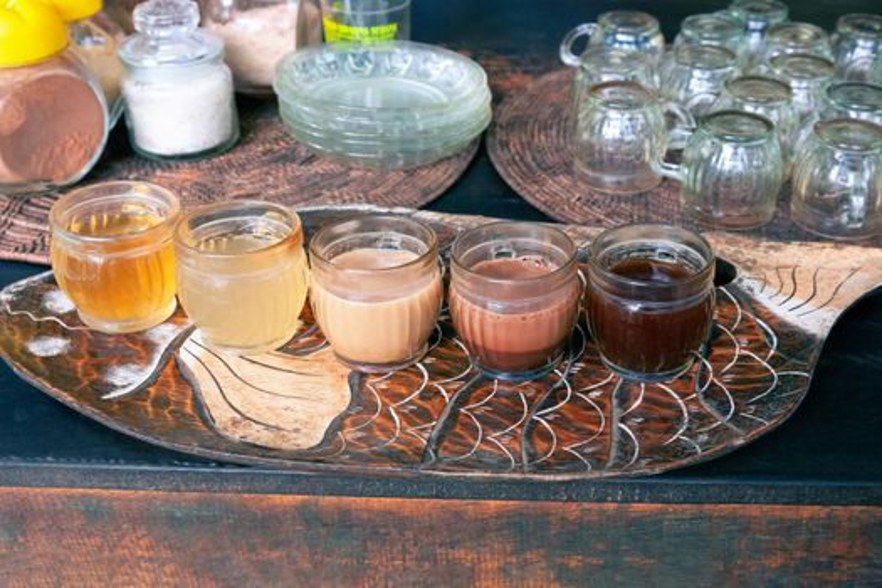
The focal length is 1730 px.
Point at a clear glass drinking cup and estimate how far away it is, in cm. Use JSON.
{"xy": [514, 296], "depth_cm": 78.6}
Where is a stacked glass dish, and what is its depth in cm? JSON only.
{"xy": [383, 101], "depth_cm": 108.6}
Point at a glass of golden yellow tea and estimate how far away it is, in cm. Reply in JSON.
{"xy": [242, 274], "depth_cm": 80.6}
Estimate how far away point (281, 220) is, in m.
0.840
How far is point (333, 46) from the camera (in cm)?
111.7
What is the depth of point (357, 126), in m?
1.032
